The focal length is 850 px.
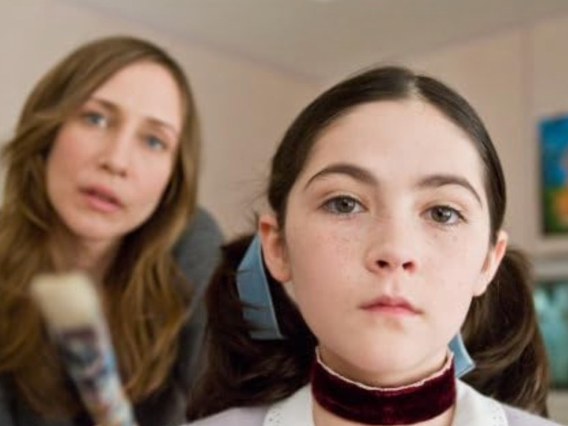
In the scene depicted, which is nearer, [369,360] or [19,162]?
[369,360]

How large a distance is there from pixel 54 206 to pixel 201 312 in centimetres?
27

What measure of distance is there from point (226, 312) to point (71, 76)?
20.3 inches

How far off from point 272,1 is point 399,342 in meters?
2.64

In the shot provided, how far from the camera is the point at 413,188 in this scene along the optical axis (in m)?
0.68

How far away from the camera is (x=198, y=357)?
122 cm

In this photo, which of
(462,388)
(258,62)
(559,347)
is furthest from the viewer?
(258,62)

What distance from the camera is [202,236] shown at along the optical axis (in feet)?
4.48

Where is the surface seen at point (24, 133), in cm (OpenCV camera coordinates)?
(-38, -12, 126)

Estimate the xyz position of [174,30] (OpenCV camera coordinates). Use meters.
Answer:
(-0.44, -0.73, 3.44)

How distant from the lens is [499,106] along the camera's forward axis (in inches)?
129

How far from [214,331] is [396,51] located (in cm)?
278

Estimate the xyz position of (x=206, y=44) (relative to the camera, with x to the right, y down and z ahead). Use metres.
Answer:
(-0.32, -0.70, 3.57)

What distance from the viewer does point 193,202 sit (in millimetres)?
1346

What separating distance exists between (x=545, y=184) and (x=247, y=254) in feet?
8.15

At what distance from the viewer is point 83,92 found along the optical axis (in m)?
1.21

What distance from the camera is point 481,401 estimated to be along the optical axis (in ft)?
2.51

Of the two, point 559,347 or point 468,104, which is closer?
point 468,104

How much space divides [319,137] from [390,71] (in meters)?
0.10

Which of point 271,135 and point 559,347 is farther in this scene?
point 271,135

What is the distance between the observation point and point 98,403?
375 mm

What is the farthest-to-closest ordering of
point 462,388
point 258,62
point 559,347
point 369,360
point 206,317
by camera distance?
point 258,62 → point 559,347 → point 206,317 → point 462,388 → point 369,360

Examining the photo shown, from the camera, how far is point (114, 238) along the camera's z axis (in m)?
1.29
